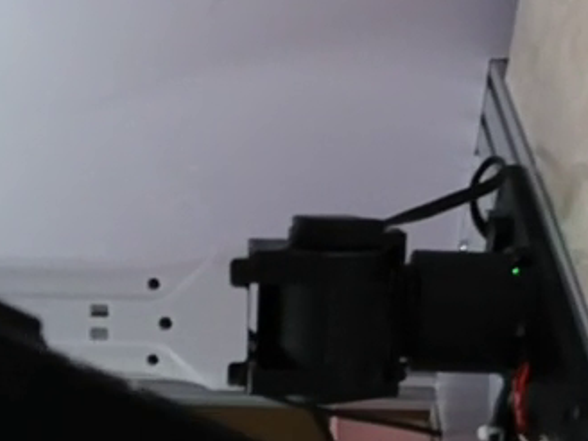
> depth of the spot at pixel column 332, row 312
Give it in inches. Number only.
16.0
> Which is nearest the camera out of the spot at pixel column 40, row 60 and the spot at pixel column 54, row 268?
spot at pixel column 54, row 268
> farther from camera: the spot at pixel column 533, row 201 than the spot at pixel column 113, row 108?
no
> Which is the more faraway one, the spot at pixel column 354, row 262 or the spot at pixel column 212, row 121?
spot at pixel column 212, row 121
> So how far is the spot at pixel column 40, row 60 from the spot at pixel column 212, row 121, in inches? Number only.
5.0
